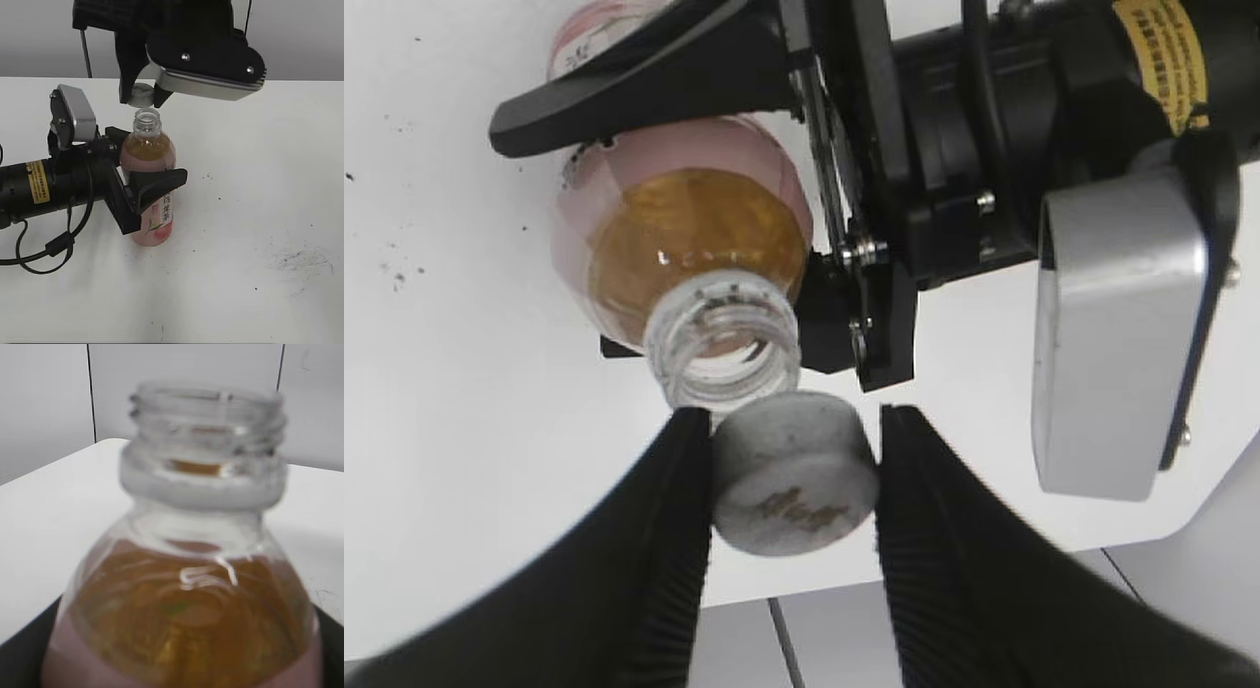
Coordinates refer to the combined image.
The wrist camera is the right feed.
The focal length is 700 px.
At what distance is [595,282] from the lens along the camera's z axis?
0.471ft

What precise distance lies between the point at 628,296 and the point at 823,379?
0.295 meters

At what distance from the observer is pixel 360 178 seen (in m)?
0.289

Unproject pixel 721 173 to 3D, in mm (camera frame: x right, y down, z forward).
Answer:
(-17, -29, 143)

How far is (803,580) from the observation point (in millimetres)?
547

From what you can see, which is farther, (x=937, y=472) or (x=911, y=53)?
(x=911, y=53)

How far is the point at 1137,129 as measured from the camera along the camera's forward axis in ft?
0.419

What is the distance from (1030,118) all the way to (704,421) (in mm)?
91

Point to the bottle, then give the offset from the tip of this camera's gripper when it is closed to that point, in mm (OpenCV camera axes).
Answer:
(695,245), offset (-20, -39, 15)

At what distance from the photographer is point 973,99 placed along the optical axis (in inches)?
5.71

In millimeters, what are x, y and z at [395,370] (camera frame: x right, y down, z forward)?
(-197, 26, 341)

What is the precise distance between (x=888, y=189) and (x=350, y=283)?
0.272 metres

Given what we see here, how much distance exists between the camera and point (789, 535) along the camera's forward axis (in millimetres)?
112

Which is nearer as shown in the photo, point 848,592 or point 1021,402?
point 1021,402

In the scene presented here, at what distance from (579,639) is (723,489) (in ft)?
0.152

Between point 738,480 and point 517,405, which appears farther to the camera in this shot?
point 517,405

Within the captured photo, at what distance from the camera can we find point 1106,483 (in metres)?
0.135

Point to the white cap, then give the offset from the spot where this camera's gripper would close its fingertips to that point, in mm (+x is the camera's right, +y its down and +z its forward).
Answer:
[791, 475], offset (-1, -2, -16)

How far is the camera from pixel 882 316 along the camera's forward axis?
0.195m
